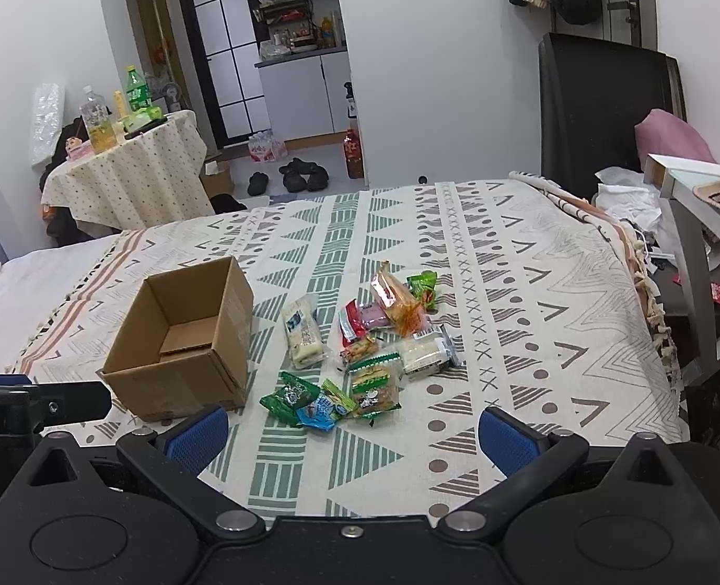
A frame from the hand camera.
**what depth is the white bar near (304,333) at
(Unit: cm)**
47.7 cm

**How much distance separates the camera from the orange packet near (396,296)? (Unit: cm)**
49.6 cm

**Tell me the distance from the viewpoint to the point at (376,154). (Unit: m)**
1.817 m

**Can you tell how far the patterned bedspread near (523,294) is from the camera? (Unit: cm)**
52.2 cm

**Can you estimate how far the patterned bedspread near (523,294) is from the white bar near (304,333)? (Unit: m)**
0.309 m

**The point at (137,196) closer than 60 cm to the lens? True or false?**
false

